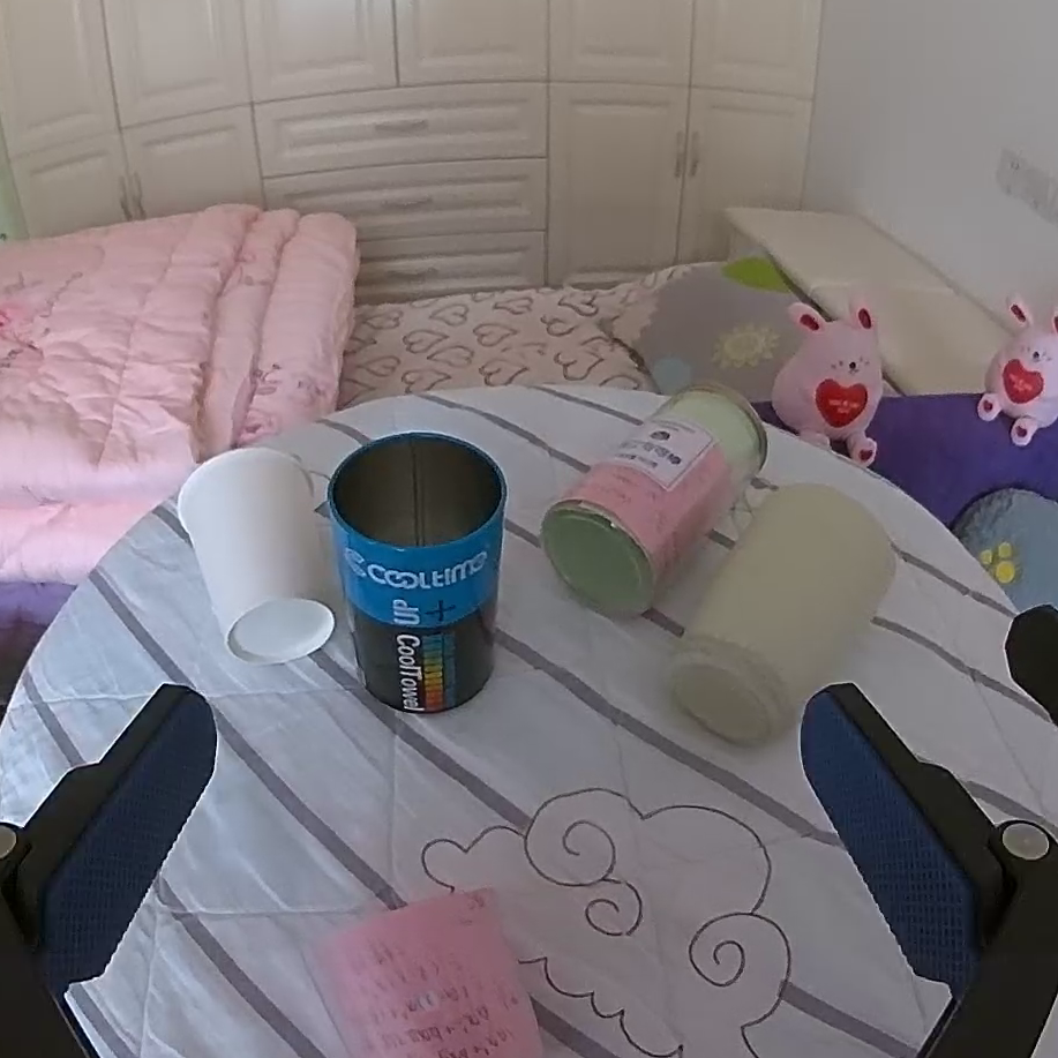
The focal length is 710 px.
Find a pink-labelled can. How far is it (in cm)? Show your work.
Pixel: (650, 500)
Endpoints: (615, 451), (702, 538)
Span in the image = sqrt((702 - 615)^2 + (538 - 451)^2) = 123 px
Physical span: about 5.9 cm
Distance = focal length * physical span / span in the image = 710 * 5.9 / 123 = 34.1 cm
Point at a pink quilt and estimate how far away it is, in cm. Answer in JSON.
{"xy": [80, 369], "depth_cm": 87.1}
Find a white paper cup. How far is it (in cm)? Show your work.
Pixel: (246, 504)
Endpoints: (236, 450), (278, 662)
Span in the image = sqrt((278 - 236)^2 + (662 - 450)^2) = 216 px
Physical span: about 10.4 cm
Distance = focal length * physical span / span in the image = 710 * 10.4 / 216 = 34.2 cm
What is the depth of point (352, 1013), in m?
0.165
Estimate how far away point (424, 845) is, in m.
0.253
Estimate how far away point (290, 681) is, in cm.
31.3
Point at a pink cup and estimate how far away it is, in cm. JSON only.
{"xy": [433, 1010], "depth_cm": 15.9}
